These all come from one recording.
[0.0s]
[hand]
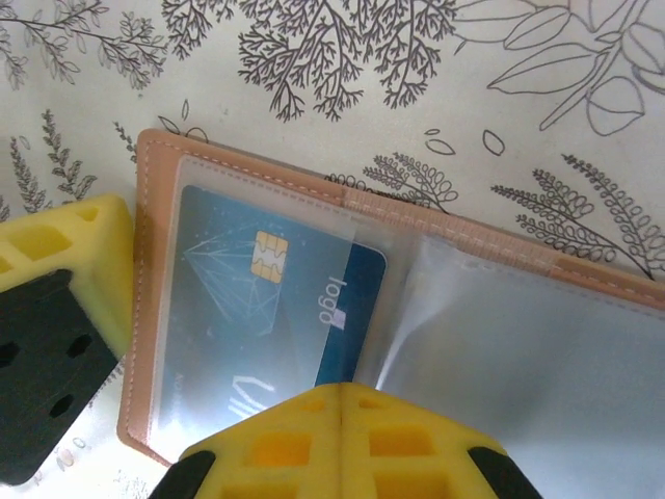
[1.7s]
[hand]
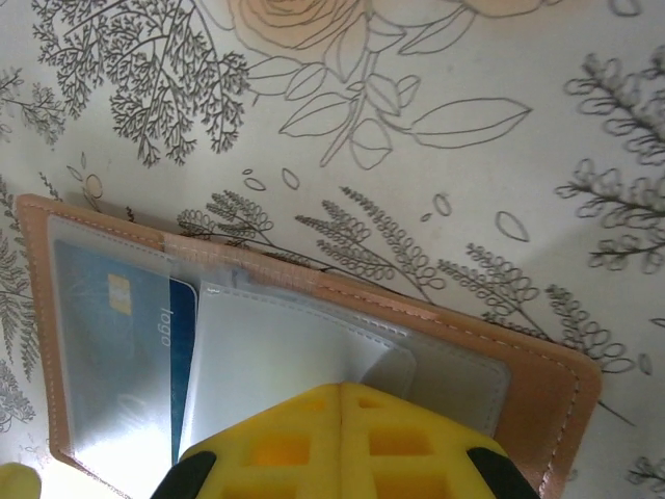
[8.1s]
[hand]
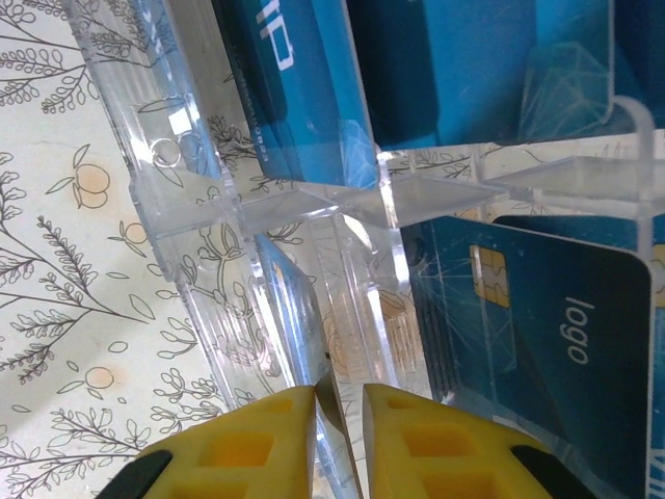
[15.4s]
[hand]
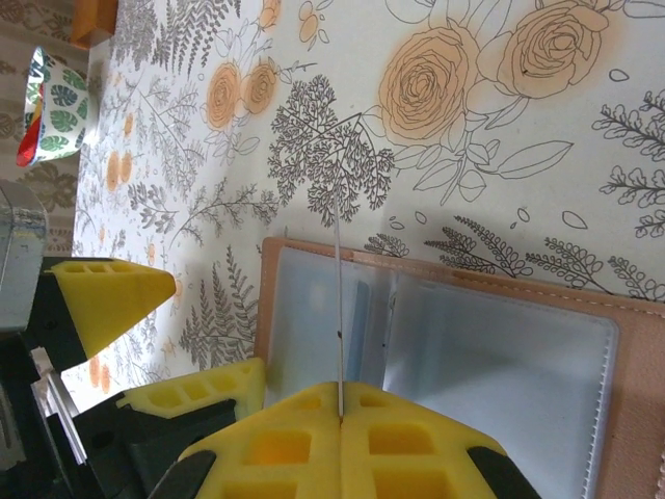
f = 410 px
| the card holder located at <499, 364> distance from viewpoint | 0.118 meters. |
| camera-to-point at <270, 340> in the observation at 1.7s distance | 0.101 meters. |
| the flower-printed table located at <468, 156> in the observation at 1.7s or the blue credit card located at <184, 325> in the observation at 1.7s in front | The flower-printed table. |
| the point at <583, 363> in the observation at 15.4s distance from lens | 0.103 meters. |
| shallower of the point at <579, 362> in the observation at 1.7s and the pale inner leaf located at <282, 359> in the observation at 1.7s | The point at <579, 362> in the observation at 1.7s. |
